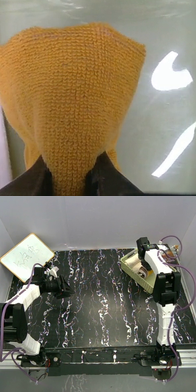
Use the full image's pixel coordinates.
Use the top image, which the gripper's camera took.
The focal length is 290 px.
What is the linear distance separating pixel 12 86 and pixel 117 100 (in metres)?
0.045

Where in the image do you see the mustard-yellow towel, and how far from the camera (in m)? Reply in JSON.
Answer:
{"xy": [68, 90], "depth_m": 0.108}

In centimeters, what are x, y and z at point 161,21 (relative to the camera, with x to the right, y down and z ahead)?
(4.4, -5.3, 20.6)

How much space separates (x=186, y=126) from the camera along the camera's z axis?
21.5 centimetres

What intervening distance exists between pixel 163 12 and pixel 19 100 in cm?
13.0

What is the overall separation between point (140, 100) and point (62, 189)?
12.2 cm

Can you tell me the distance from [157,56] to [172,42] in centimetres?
1.4

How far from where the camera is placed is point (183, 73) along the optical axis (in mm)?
211

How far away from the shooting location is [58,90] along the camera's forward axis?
0.356ft

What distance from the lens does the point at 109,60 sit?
11.5 cm

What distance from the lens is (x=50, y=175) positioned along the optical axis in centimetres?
10.0

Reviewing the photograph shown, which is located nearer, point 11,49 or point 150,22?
point 11,49

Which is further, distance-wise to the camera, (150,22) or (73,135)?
(150,22)

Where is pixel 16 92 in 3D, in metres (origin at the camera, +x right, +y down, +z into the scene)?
(-0.034, -0.002, 0.120)

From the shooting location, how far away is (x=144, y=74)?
209mm

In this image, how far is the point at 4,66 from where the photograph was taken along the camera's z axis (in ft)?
0.401

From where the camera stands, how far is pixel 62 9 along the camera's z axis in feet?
0.657
